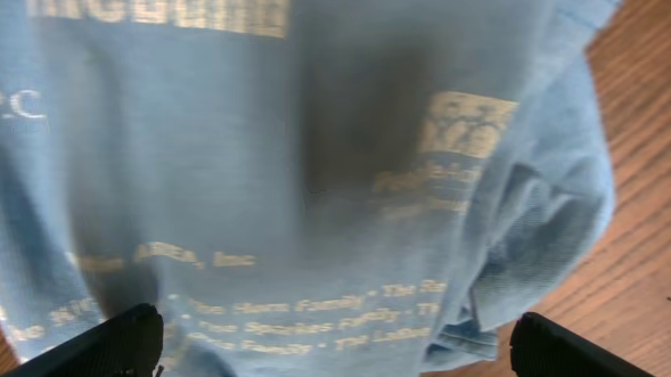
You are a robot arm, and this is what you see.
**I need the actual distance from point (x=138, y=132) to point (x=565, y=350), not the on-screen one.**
around 10.3 cm

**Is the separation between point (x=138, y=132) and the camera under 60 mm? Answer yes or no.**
no

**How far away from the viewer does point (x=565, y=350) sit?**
around 7.3 cm

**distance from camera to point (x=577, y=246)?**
around 13.3 cm

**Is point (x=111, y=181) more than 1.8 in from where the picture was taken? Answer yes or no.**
yes

